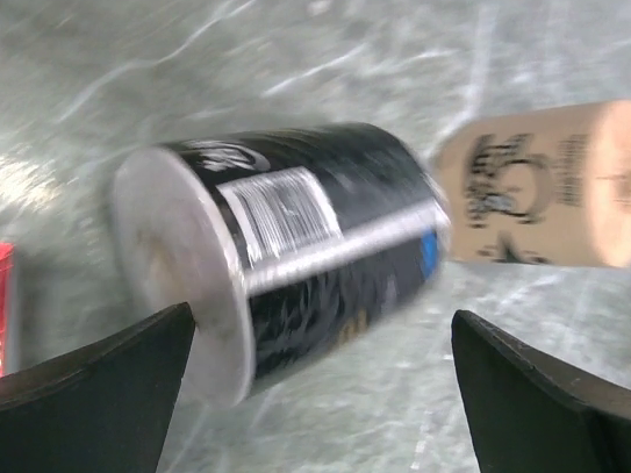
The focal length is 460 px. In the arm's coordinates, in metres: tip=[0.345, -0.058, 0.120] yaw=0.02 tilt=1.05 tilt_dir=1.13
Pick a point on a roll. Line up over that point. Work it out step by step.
Roll: at (294, 250)
Where the gripper would land: (312, 317)
Offset right in the image ≈ -0.009 m
Offset up in the image ≈ 0.021 m
Image right, in the arm's axes = (cos(yaw), sin(yaw)) = (cos(0.02), sin(0.02)) = (1.000, 0.020)
Image up, in the arm's axes = (-sin(yaw), cos(yaw)) = (-0.020, 1.000)
Move = offset right * image right + offset up * image up = -0.009 * (1.000, 0.020) + 0.021 * (-0.020, 1.000) = (-0.009, 0.021) m
Target = tip + move = (0.345, -0.058) + (-0.009, 0.021) = (0.336, -0.037) m
Length of the move = sqrt((-0.009)^2 + 0.021^2) = 0.023 m
Lined up before the move (within 0.02 m)? 0.023 >= 0.02, so no
